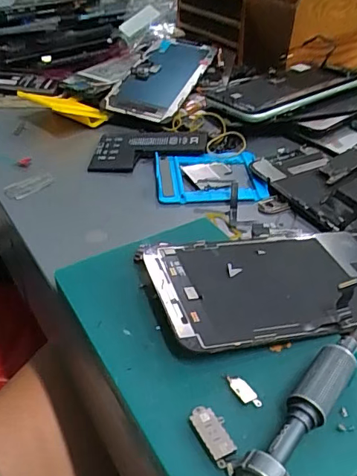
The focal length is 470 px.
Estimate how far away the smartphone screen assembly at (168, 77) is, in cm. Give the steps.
Endpoints: (105, 109), (216, 49)
Real size ≈ 12.8 cm
Apparent size = √((216 − 105)² + (109 − 49)²) = 126 px
Distance = focal length × real size / apparent size = 470 × 12.8 / 126 = 47.7 cm
